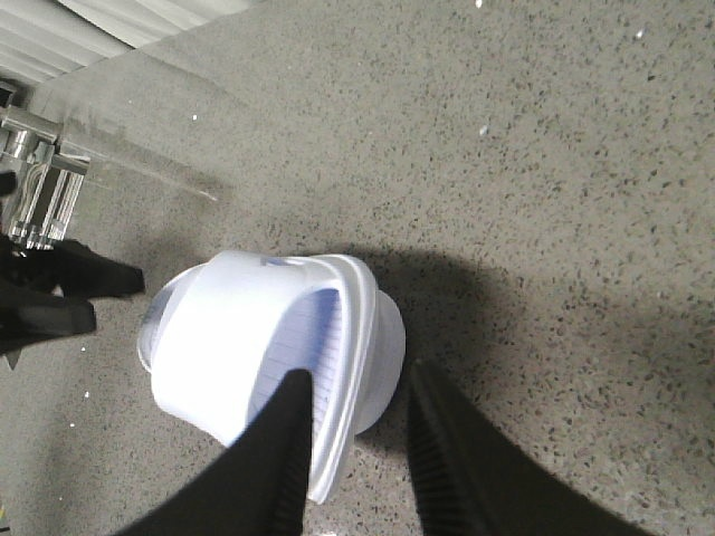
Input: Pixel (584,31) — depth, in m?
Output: approx. 0.263 m
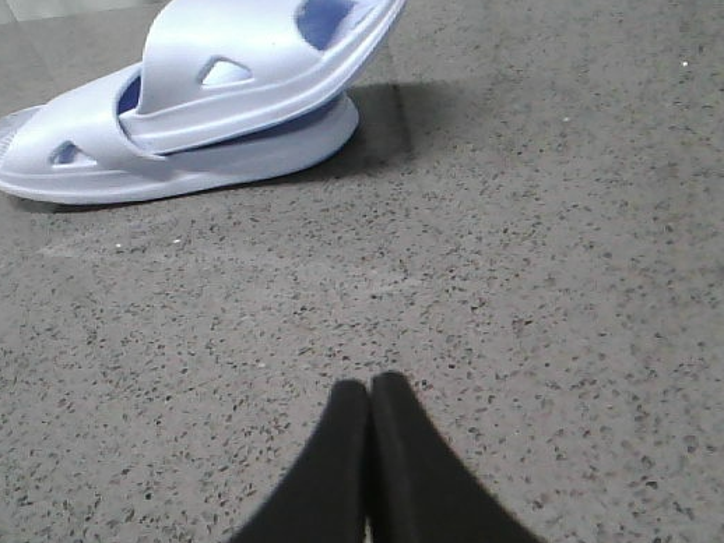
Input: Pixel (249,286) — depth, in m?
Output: approx. 0.323 m
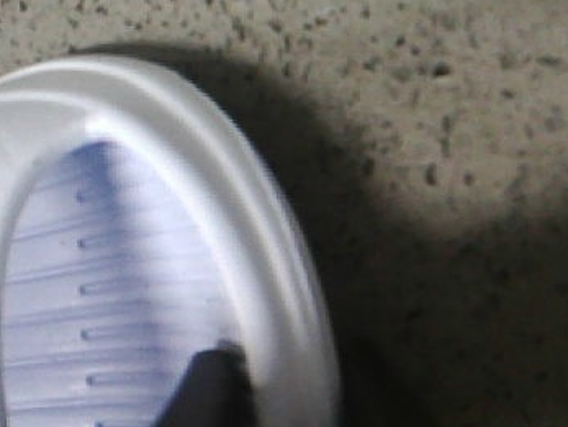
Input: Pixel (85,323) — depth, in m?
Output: approx. 0.149 m
